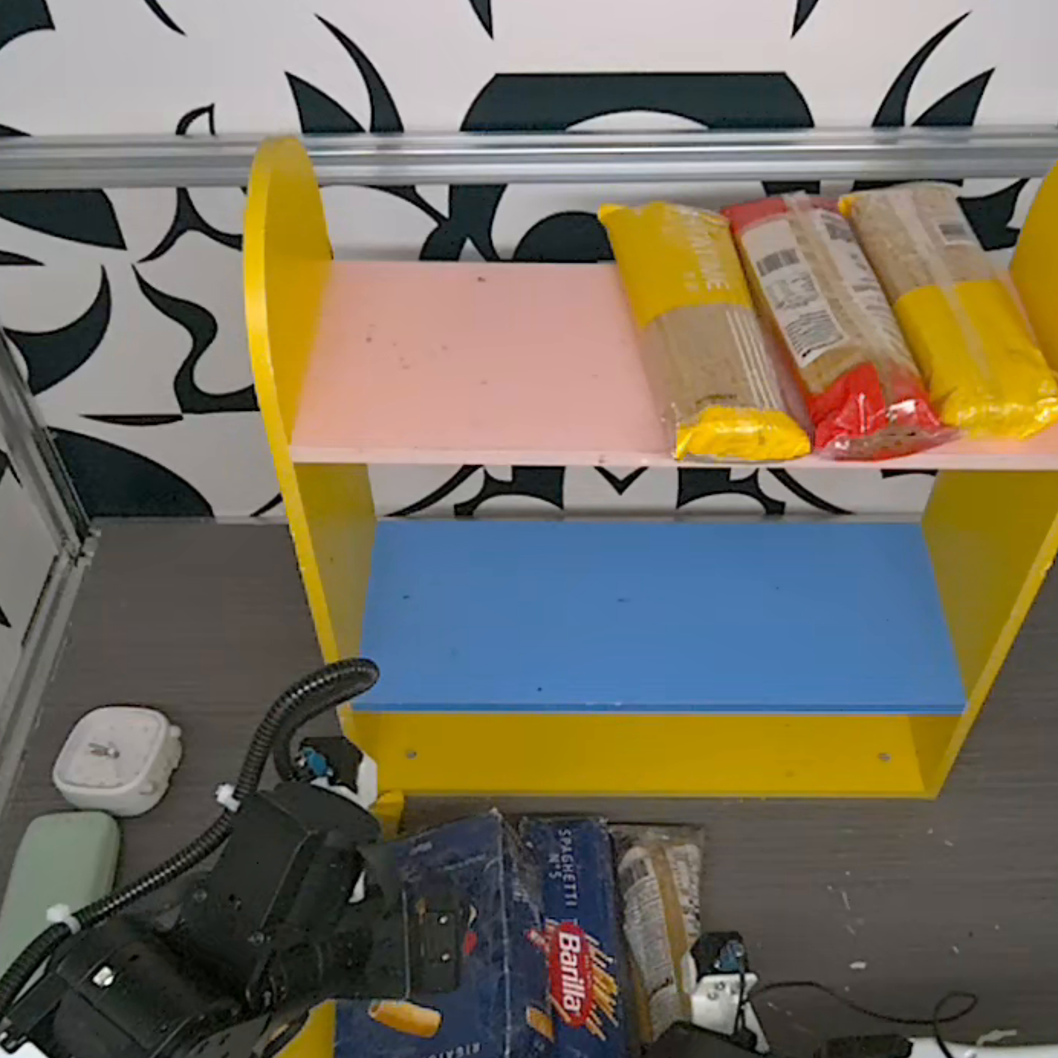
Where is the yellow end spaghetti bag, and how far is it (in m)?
(985, 358), 0.719 m
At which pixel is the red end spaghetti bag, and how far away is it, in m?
(838, 329), 0.729 m
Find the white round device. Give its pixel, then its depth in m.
(112, 759), 1.001 m
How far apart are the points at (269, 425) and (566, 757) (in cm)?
44.9
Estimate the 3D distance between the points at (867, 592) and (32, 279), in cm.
79.2
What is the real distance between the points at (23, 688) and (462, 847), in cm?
56.8
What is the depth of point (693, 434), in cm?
67.2
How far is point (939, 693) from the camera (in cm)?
91.4
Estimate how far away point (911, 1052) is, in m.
0.59
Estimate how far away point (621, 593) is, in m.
0.98
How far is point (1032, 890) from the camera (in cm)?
96.7
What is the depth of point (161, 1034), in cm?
47.7
